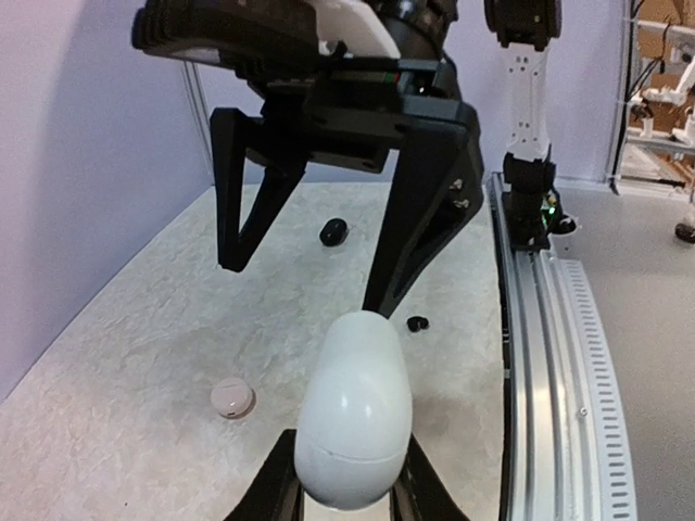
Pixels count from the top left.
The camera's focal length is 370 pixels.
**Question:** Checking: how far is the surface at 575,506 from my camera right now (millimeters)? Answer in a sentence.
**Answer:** That's 237 mm.

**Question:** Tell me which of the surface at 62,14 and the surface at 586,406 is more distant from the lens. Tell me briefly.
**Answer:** The surface at 62,14, I'd say.

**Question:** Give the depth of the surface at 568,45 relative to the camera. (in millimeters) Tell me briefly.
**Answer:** 577 mm, roughly.

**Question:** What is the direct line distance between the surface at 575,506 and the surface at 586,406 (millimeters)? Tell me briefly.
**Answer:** Roughly 116 mm in a straight line.

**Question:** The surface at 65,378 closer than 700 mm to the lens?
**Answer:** yes

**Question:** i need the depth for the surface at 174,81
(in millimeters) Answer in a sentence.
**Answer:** The camera is 794 mm from the surface at 174,81.

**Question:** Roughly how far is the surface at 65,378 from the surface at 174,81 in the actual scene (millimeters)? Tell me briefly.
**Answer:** Around 721 mm.

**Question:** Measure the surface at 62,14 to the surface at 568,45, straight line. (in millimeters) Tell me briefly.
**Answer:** Looks like 999 mm.

